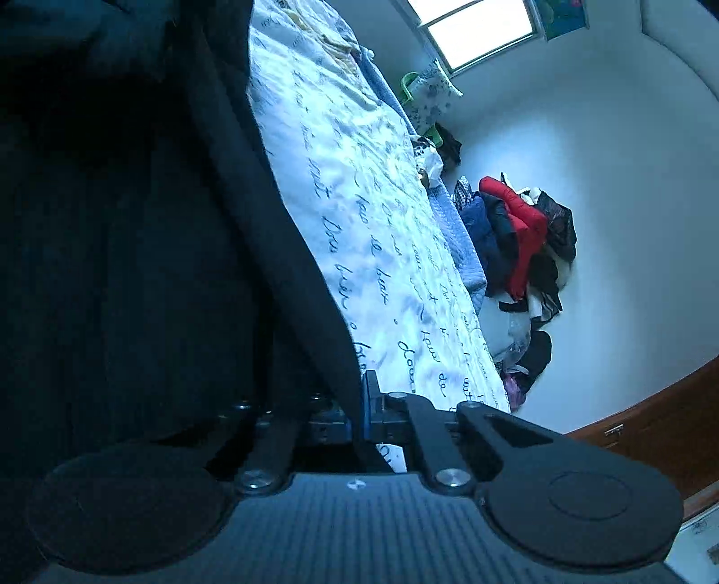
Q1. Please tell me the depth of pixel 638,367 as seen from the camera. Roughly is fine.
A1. Approximately 162cm.

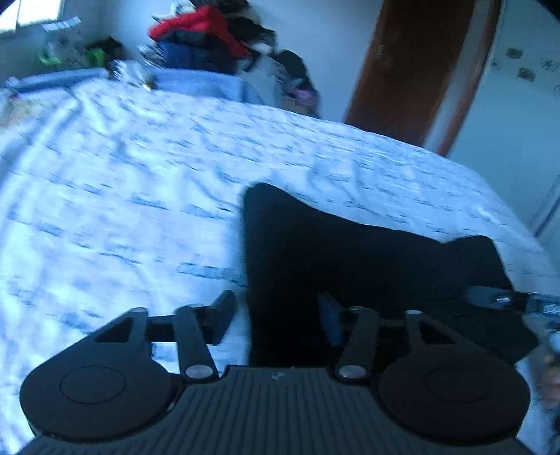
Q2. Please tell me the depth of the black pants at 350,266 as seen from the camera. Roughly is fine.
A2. Approximately 19cm.

